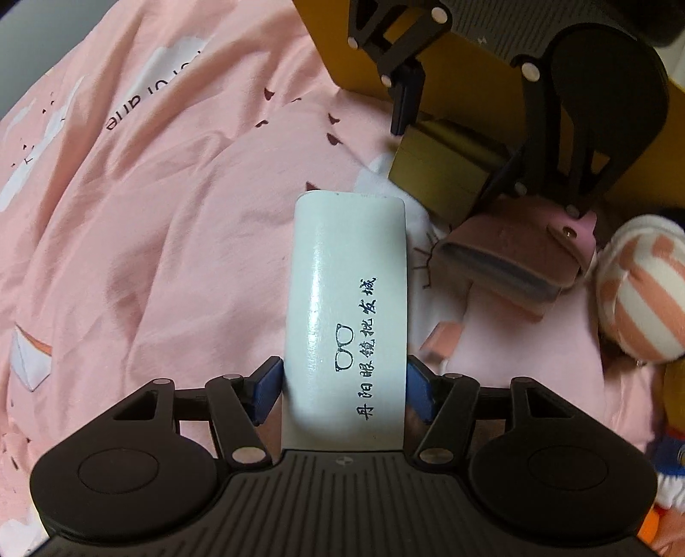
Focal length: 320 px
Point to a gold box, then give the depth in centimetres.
(445, 172), 15.6 cm
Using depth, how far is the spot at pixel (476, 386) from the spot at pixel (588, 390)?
Roughly 12.4 cm.
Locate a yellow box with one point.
(492, 82)
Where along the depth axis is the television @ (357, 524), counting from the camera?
Not visible.
